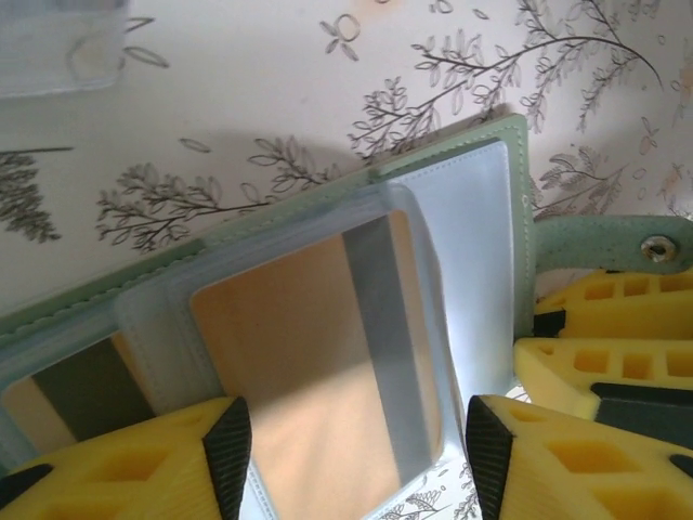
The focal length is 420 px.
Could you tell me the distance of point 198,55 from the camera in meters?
0.08

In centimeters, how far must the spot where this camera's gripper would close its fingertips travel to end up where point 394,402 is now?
3.3

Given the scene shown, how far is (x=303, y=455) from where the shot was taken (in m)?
0.11

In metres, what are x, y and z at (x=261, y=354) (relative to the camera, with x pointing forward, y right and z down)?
(0.096, -0.020, 0.021)

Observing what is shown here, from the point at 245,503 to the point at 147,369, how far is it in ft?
0.15

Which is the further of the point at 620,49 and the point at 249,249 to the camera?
the point at 620,49

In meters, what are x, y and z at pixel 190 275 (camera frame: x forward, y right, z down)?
(0.086, -0.033, 0.003)

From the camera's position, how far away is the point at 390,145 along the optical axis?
110mm

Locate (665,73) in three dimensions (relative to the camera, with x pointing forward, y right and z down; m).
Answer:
(0.179, 0.135, -0.080)

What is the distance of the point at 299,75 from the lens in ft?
0.30

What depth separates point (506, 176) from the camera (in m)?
0.13

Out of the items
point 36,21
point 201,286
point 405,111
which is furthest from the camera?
point 405,111

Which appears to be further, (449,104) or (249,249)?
(449,104)

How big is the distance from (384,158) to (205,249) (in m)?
0.05

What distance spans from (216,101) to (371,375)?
78 mm

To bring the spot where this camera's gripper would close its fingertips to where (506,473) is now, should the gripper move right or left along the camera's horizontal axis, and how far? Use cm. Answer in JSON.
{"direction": "right", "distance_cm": 2.5}

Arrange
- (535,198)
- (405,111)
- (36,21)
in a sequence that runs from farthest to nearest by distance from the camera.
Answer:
1. (535,198)
2. (405,111)
3. (36,21)

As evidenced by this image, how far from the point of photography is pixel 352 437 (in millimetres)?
119

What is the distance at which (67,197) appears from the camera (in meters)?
0.07

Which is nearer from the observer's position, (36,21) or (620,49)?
(36,21)

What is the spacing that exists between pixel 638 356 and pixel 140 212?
14.1 centimetres

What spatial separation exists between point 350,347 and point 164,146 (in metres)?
0.06

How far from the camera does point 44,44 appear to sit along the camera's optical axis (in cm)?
6.7

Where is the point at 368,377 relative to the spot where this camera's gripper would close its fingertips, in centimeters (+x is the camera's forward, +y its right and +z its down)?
(2.2, 0.3, -0.2)

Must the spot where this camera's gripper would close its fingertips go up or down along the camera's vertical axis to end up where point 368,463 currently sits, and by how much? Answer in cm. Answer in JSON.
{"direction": "down", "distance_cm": 2.6}

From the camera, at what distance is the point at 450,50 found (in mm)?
113

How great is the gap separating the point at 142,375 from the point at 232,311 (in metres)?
0.02
